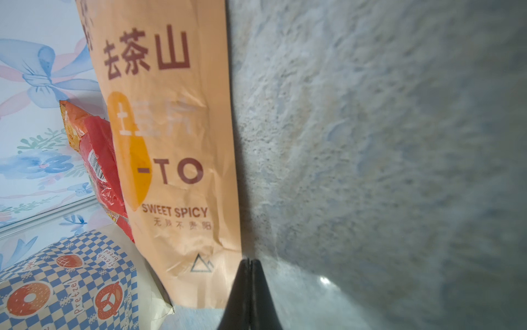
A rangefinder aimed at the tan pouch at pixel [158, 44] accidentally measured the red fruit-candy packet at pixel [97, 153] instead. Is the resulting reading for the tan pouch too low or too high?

too high

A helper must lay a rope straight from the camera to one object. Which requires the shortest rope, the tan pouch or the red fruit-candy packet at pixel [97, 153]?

the tan pouch

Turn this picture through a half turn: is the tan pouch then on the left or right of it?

right

